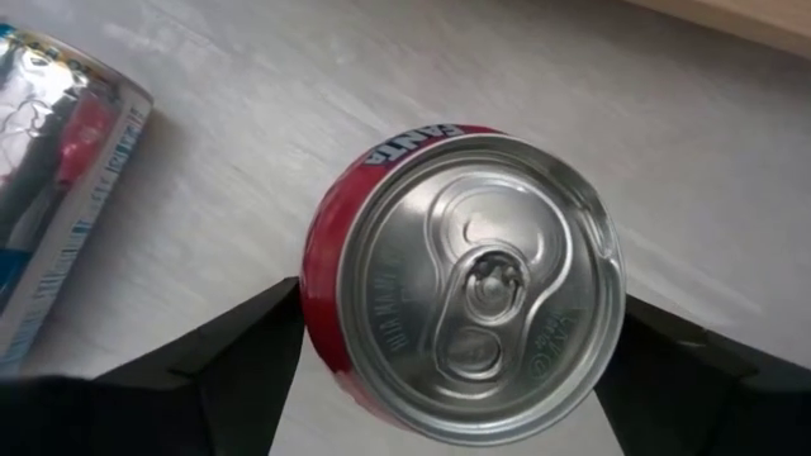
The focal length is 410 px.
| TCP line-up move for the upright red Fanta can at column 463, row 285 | right: 0.1 cm, then up: 1.9 cm |
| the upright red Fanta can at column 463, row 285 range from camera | 7.7 cm |
